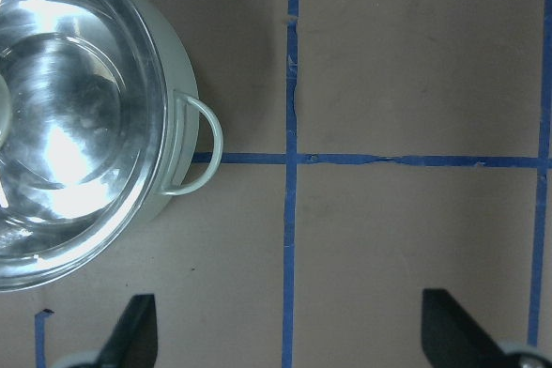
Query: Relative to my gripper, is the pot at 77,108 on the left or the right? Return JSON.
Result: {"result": "left"}
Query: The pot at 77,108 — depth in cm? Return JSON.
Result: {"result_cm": 35.8}
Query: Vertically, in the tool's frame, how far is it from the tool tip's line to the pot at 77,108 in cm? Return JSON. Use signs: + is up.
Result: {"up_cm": 6.9}
